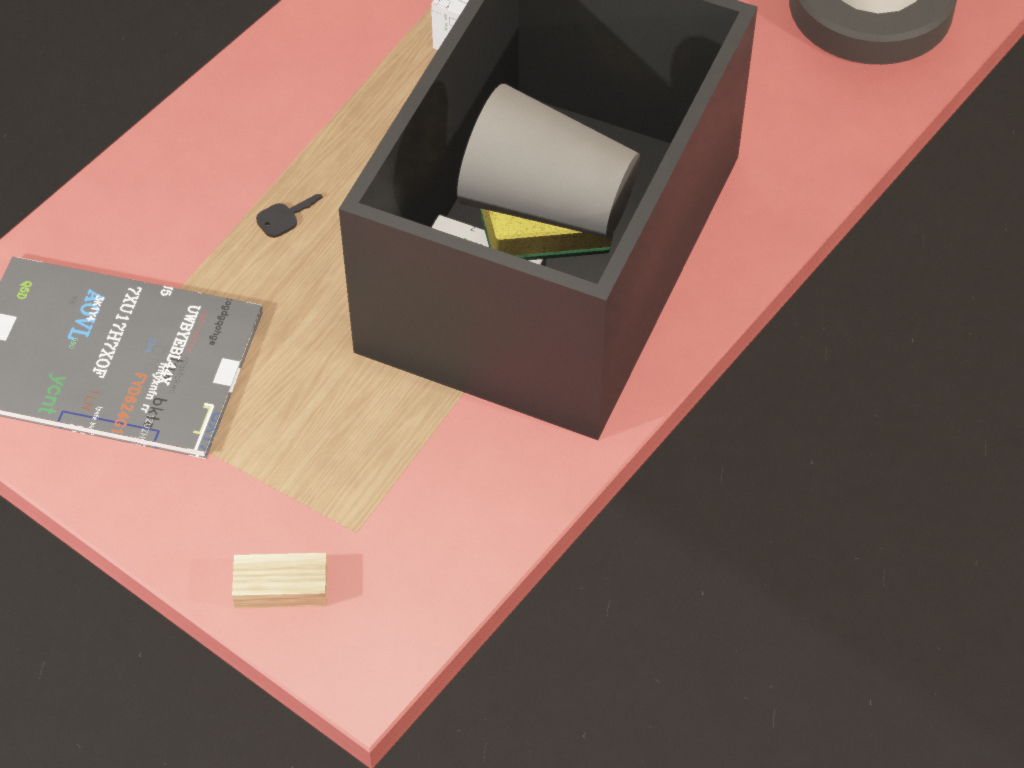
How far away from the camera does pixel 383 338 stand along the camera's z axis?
5.223ft

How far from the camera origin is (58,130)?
2.644m

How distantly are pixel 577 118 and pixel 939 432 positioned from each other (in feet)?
2.635

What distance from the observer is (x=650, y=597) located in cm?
226.5

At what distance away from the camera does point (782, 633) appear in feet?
7.350

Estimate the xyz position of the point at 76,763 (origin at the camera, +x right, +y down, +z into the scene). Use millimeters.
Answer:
(-438, 381, 2156)

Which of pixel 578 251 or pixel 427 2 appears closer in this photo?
pixel 578 251

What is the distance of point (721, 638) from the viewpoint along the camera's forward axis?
223.7 centimetres

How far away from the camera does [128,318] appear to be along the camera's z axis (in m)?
1.632

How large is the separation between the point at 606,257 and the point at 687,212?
9.2 cm

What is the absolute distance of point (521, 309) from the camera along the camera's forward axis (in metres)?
1.489

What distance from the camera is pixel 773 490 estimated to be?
234.2 cm

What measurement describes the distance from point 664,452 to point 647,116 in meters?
0.708

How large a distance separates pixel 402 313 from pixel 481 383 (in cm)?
8.2

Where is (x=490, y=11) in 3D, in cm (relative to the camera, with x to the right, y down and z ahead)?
(-1.6, -28.2, 162.6)

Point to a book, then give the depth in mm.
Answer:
(119, 355), 1612 mm

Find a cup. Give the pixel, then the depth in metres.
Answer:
(545, 167), 1.495 metres

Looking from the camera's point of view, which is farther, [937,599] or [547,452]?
[937,599]
